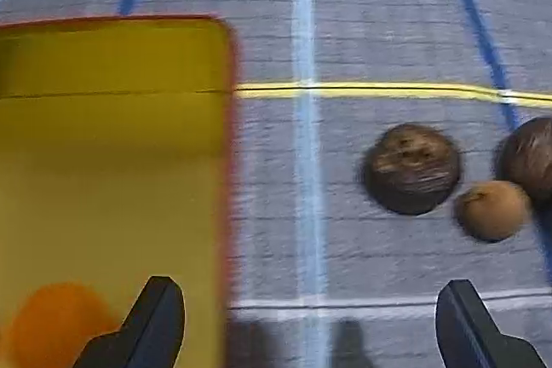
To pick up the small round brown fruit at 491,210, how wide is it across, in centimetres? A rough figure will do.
It measures about 3 centimetres.
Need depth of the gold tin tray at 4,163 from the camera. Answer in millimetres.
Around 217 millimetres.
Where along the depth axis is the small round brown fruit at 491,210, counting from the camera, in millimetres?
195 millimetres, roughly.
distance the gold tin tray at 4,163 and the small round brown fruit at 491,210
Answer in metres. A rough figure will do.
0.22 metres or so.
